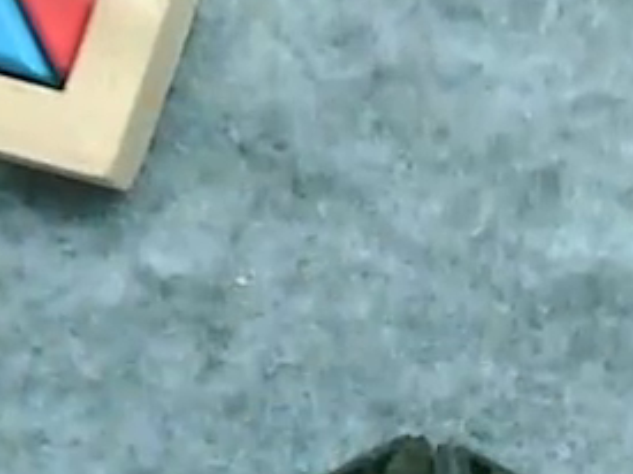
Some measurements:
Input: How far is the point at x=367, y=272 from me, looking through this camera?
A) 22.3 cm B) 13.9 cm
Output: B
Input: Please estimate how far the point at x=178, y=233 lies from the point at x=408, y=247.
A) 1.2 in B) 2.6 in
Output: A
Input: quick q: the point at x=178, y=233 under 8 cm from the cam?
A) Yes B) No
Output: B
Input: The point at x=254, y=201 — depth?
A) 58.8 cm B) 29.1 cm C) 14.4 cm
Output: C
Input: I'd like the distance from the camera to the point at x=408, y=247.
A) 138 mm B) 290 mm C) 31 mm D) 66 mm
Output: A
